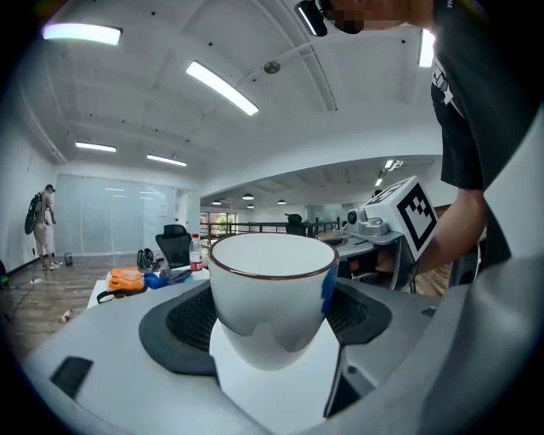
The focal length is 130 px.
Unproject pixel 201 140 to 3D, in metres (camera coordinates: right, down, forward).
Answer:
(-2.286, -2.414, 3.435)

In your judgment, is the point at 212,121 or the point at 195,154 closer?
the point at 212,121

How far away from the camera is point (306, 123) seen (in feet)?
8.094

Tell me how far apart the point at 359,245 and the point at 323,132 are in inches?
115.66

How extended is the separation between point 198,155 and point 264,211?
3.521 m

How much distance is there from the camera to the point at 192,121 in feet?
8.718

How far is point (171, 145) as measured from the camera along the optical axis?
3297 mm

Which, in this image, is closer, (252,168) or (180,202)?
(252,168)

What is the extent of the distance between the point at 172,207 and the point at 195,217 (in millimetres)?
960

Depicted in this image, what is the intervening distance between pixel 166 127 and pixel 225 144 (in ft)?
6.335

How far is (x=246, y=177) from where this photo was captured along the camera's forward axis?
11.326ft

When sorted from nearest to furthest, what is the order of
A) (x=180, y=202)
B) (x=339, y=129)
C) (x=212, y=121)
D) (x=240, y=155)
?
(x=339, y=129)
(x=212, y=121)
(x=240, y=155)
(x=180, y=202)

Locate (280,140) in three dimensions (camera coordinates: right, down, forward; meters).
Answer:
(0.156, -1.833, 2.843)

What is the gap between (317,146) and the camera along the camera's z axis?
2.360 meters

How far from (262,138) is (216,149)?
197.4 centimetres

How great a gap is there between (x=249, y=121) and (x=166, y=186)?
3.663m

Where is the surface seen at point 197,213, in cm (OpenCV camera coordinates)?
(-301.9, -9.6, 466.9)

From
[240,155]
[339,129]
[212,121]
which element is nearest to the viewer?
[339,129]

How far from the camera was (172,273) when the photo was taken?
49.4cm

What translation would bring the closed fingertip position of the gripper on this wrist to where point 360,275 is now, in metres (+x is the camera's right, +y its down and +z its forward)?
(0.082, 0.009, 0.001)

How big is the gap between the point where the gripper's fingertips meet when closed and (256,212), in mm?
5579

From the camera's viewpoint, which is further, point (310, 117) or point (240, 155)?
point (240, 155)

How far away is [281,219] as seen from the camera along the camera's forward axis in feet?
17.916

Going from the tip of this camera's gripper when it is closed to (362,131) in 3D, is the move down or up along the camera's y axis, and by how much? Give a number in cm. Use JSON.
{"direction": "up", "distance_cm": 165.2}

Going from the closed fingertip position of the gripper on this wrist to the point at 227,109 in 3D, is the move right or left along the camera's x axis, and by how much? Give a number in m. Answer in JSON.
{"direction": "left", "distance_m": 1.104}

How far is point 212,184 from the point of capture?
4440 mm

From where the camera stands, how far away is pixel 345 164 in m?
2.171
